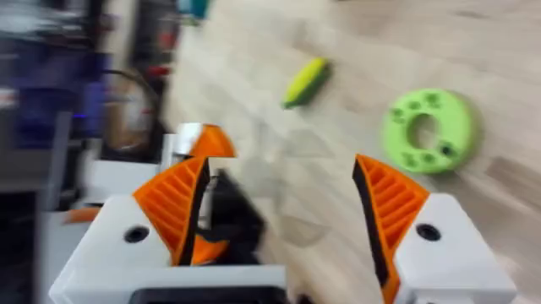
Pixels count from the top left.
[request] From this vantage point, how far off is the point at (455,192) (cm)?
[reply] 30.9 cm.
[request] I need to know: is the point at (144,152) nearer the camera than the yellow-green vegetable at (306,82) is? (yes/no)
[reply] No.
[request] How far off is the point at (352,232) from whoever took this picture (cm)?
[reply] 40.7 cm.
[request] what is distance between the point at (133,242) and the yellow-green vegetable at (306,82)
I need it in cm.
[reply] 36.6 cm.
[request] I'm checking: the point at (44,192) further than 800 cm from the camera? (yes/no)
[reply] No.
